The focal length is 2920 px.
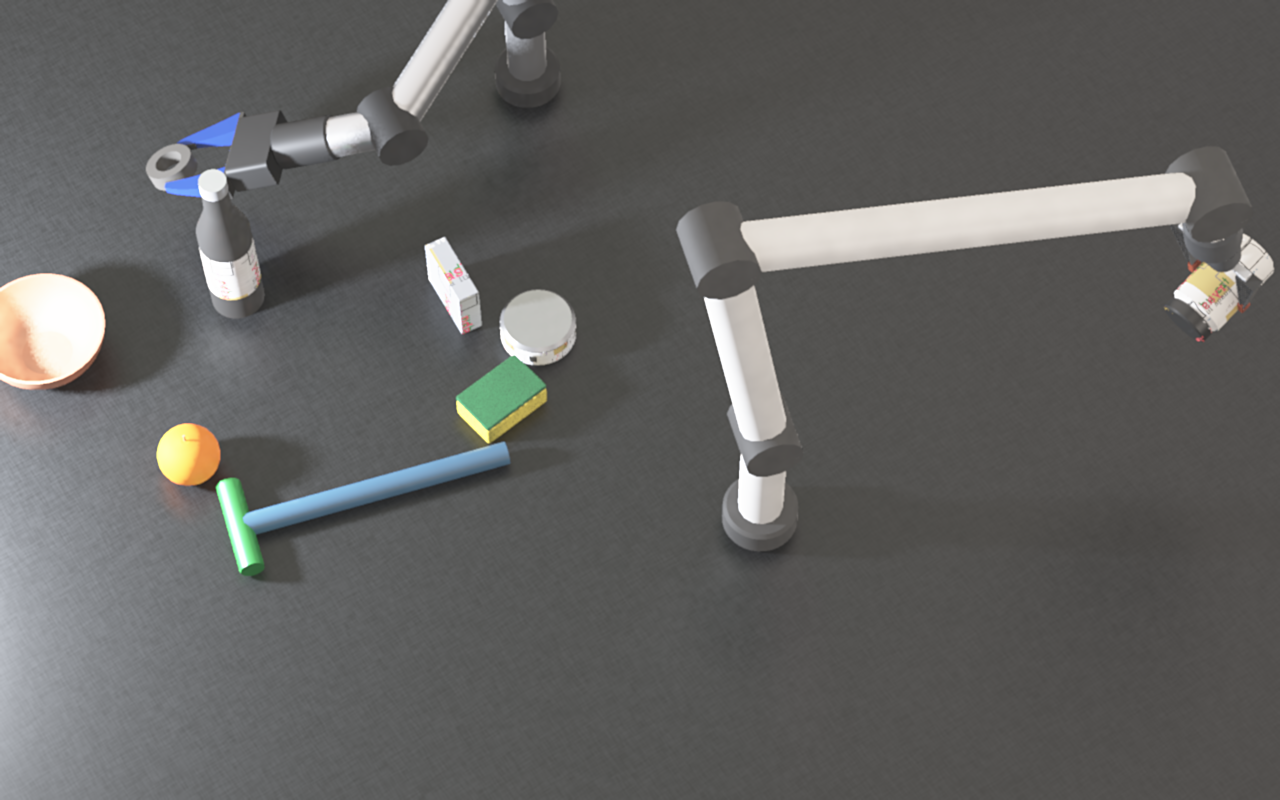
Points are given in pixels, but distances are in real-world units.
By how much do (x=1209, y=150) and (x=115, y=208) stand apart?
52.02 inches

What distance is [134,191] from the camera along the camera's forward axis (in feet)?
11.25

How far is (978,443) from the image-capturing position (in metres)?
3.25

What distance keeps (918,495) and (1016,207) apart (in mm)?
564

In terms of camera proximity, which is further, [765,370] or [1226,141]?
[1226,141]

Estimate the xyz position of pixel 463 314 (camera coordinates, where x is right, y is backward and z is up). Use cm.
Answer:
(-19.9, -329.3, 9.6)

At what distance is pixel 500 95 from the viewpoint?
349.3 cm

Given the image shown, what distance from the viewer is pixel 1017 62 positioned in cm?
352.1

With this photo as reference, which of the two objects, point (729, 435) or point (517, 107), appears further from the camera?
point (517, 107)

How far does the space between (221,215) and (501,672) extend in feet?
1.92

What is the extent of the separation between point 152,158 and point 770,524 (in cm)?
82.8

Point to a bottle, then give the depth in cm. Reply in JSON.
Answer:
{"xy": [227, 250], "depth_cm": 322.0}

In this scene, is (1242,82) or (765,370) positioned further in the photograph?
(1242,82)

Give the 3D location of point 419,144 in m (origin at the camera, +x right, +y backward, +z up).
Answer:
(-0.244, -3.238, 0.283)

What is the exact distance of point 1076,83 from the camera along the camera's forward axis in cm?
350.5

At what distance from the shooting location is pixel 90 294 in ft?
10.79

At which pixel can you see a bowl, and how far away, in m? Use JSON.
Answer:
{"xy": [48, 331], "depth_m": 3.326}

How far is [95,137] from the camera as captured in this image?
346.9 cm

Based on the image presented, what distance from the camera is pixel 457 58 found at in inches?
127.99
